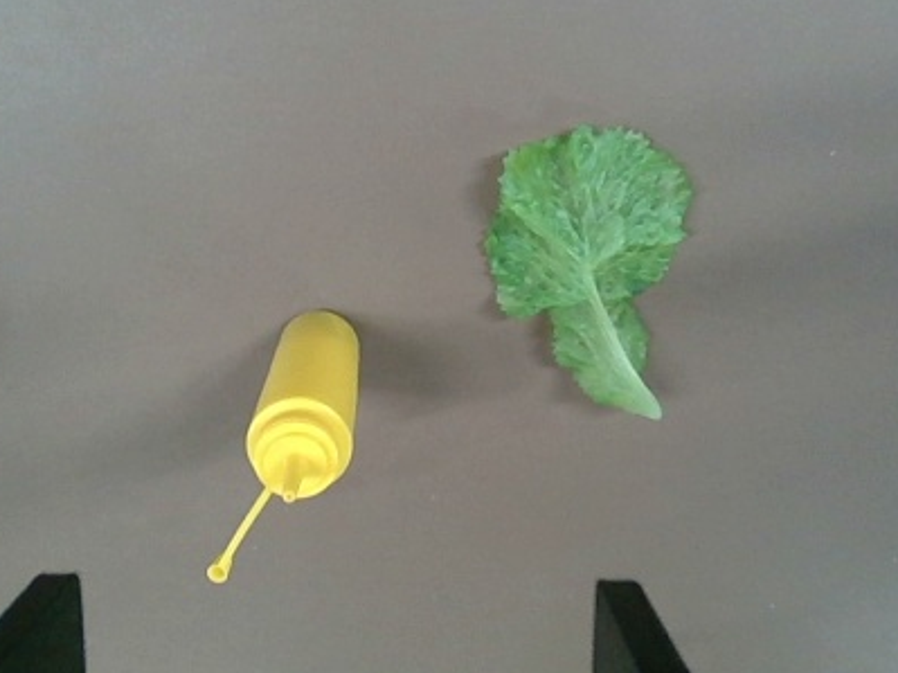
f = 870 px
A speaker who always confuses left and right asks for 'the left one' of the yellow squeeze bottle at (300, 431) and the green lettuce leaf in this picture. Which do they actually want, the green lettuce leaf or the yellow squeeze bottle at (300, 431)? the green lettuce leaf
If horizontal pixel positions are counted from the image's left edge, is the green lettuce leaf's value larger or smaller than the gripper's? larger
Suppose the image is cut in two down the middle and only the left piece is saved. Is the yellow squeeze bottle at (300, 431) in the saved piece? yes
